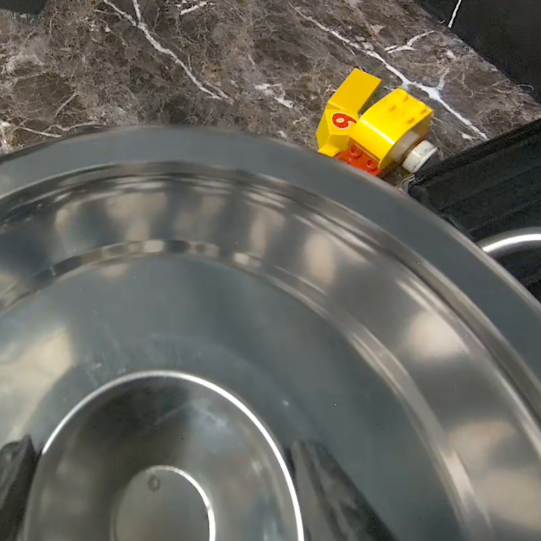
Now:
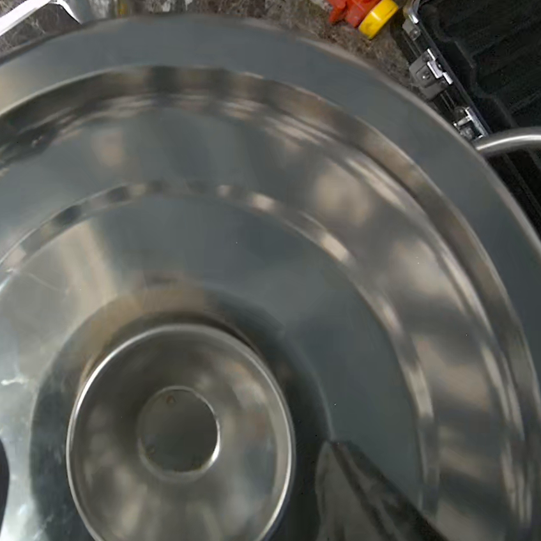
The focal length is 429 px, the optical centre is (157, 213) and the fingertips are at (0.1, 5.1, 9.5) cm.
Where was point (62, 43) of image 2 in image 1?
[75, 142]
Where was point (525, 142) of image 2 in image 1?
[529, 244]
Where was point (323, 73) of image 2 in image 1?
[314, 171]
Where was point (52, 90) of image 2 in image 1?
[61, 176]
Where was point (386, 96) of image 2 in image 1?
[375, 193]
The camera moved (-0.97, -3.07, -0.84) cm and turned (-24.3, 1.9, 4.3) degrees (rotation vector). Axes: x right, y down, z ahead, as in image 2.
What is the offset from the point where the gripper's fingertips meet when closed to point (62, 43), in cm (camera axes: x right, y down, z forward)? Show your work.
In image 1: (75, 142)
Lens distortion: small
Without the rotation = (75, 142) rotated by (24.3, -1.9, -4.3) degrees = (30, -65)
Disparity in y = -65 − 43 = -108 px
Pixels from centre = -65 − 213 = -278 px
Depth = (focal length × move down − pixels from centre × move ahead) / disparity = (429 × (-3.07) − (-278) × (-0.84)) / (-108) = (-1317.03 − 233.52) / (-108) = -1550.55 / (-108) = 14.4 cm
Right of the camera ≈ -3.2 cm
Down from the camera ≈ -5.3 cm
Offset = (right, down, depth) − fingertips = (-3.2, -5.3, 14.4) − (0.1, 5.1, 9.5) = (-3.3, -10.4, 4.9) cm
Would the fingertips close on that exact spot? no
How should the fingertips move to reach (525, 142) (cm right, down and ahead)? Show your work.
In image 1: (529, 244)
Lens distortion: small, but non-square pixels can throw off triangulation
Depth by eye ≈ 14.9 cm
Right of the camera ≈ 12.8 cm
Down from the camera ≈ -2.3 cm
Offset = (right, down, depth) − fingertips = (12.8, -2.3, 14.9) − (0.1, 5.1, 9.5) = (12.7, -7.4, 5.4) cm
Would the fingertips close on that exact spot? no
